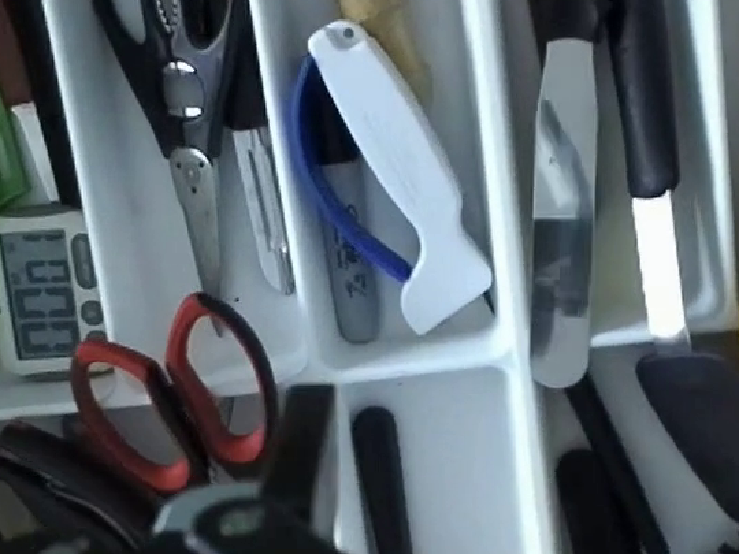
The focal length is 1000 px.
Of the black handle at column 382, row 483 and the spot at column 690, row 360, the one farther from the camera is the black handle at column 382, row 483.
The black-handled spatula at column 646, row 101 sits 440 mm from the camera.
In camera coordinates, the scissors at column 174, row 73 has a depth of 478 mm.
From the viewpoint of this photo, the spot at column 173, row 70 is 478 mm away.
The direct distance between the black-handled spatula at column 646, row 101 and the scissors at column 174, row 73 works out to 217 mm.
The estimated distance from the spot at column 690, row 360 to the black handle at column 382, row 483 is 169 mm.
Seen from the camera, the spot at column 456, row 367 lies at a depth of 456 mm.
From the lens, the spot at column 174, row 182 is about 493 mm away.
